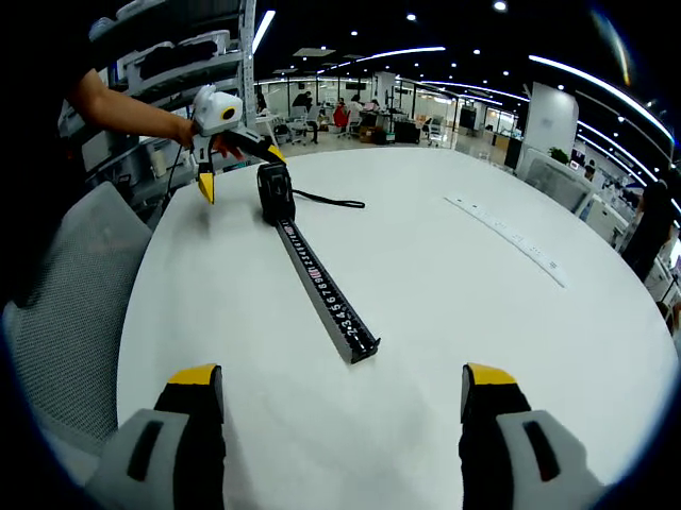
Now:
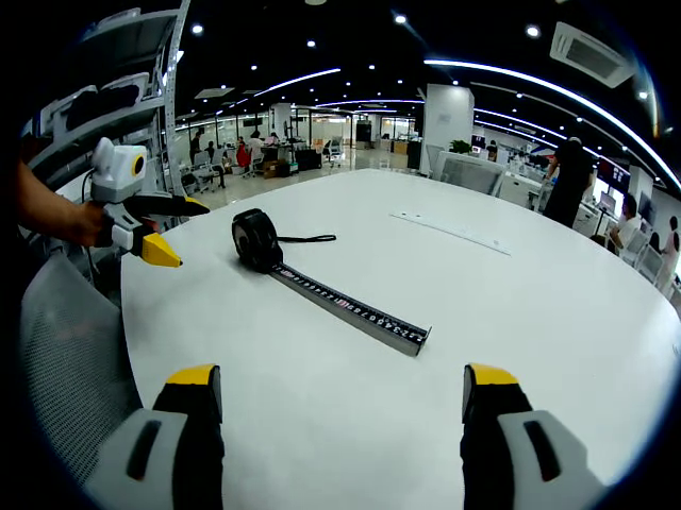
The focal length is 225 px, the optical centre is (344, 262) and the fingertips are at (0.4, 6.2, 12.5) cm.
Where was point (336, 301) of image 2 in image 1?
[310, 269]
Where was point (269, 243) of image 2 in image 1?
[281, 197]
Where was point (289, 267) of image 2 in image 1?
[295, 224]
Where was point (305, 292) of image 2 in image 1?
[293, 252]
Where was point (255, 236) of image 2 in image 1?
[268, 187]
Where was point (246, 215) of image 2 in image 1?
[267, 166]
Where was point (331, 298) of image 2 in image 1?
[308, 264]
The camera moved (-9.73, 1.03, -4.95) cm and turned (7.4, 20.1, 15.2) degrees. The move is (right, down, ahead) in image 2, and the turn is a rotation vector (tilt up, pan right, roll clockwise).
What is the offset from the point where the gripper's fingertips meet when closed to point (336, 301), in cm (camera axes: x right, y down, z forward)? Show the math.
Match in image 1: (310, 269)
Lens distortion: small
Without the rotation = (310, 269) rotated by (-7.4, -20.1, -15.2) degrees = (228, 323)
Parallax in x = 228 − 336 = -108 px
Pixels from centre = 228 − 344 = -116 px
Depth = (focal length × move right − pixels from centre × move ahead) / parallax = (225 × (-9.73) − (-116) × (-4.95)) / (-108) = (-2189.25 − 574.2) / (-108) = -2763.45 / (-108) = 25.6 cm
Right of the camera = (x − centre x) × depth / focal length = (336 − 344) × 25.6 / 225 = -0.9 cm
Down from the camera = (y − centre y) × depth / focal length = (301 − 262) × 25.6 / 225 = 4.4 cm
Offset = (right, down, depth) − fingertips = (-0.9, 4.4, 25.6) − (0.4, 6.2, 12.5) = (-1.3, -1.8, 13.1) cm
Between the fingers? no
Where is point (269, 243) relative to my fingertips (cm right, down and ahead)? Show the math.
Match in image 1: (281, 197)
Lens distortion: small
Without the rotation = (281, 197) rotated by (-7.4, -20.1, -15.2) degrees = (171, 251)
Parallax in x = 171 − 269 = -98 px
Pixels from centre = 171 − 344 = -173 px
Depth = (focal length × move right − pixels from centre × move ahead) / parallax = (225 × (-9.73) − (-173) × (-4.95)) / (-98) = (-2189.25 − 856.35) / (-98) = -3045.6 / (-98) = 31.1 cm
Right of the camera ≈ -10.7 cm
Down from the camera ≈ -2.7 cm
Offset = (right, down, depth) − fingertips = (-10.7, -2.7, 31.1) − (0.4, 6.2, 12.5) = (-11.1, -8.9, 18.6) cm
Between the fingers? no
